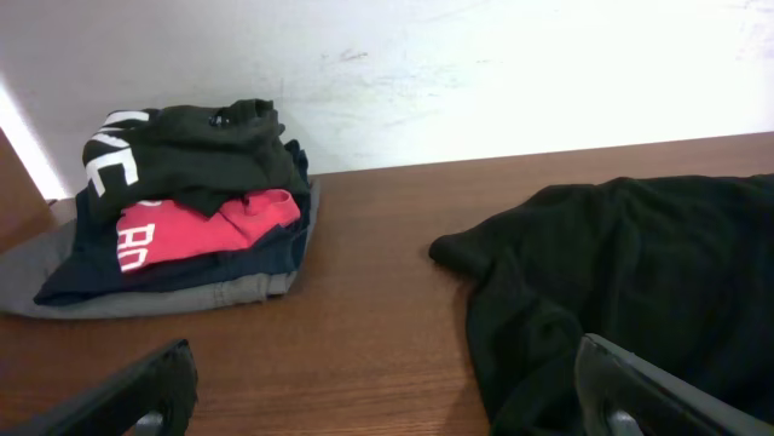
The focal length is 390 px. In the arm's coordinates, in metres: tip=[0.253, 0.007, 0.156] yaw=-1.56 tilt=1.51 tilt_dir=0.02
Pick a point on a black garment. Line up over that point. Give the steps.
Black garment: pixel (208, 156)
Spot straight below the gripper: below the picture
Error right in the picture ≈ -0.179 m
Error up in the picture ≈ 0.295 m
Picture right, in the arm's axes = (cos(yaw), sin(yaw)) = (cos(-1.56), sin(-1.56)) = (0.011, -1.000)
Picture up, in the arm's axes = (-sin(yaw), cos(yaw)) = (1.000, 0.011)
Move = error right * picture right + error up * picture up = -0.179 * (0.011, -1.000) + 0.295 * (1.000, 0.011) = (0.293, 0.182) m
Goal = tip + move = (0.253, 0.007) + (0.293, 0.182) = (0.546, 0.189) m
Distance to move = sqrt(0.293^2 + 0.182^2) = 0.345 m
Lined up before moving (within 0.02 m)? 0.345 >= 0.02, so no
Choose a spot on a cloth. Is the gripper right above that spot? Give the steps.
Cloth: pixel (165, 231)
Spot straight below the gripper: below the picture
Error right in the picture ≈ -0.213 m
Error up in the picture ≈ 0.238 m
Picture right, in the arm's axes = (cos(yaw), sin(yaw)) = (cos(-1.56), sin(-1.56)) = (0.011, -1.000)
Picture up, in the arm's axes = (-sin(yaw), cos(yaw)) = (1.000, 0.011)
Move = error right * picture right + error up * picture up = -0.213 * (0.011, -1.000) + 0.238 * (1.000, 0.011) = (0.236, 0.216) m
Goal = tip + move = (0.253, 0.007) + (0.236, 0.216) = (0.489, 0.223) m
Distance to move = sqrt(0.236^2 + 0.216^2) = 0.320 m
Lined up (within 0.02 m)? 0.320 >= 0.02, so no
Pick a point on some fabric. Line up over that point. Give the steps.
Fabric: pixel (87, 277)
Spot straight below the gripper: below the picture
Error right in the picture ≈ -0.290 m
Error up in the picture ≈ 0.218 m
Picture right, in the arm's axes = (cos(yaw), sin(yaw)) = (cos(-1.56), sin(-1.56)) = (0.011, -1.000)
Picture up, in the arm's axes = (-sin(yaw), cos(yaw)) = (1.000, 0.011)
Move = error right * picture right + error up * picture up = -0.290 * (0.011, -1.000) + 0.218 * (1.000, 0.011) = (0.215, 0.292) m
Goal = tip + move = (0.253, 0.007) + (0.215, 0.292) = (0.468, 0.299) m
Distance to move = sqrt(0.215^2 + 0.292^2) = 0.363 m
Lined up before moving (within 0.02 m)? 0.363 >= 0.02, so no
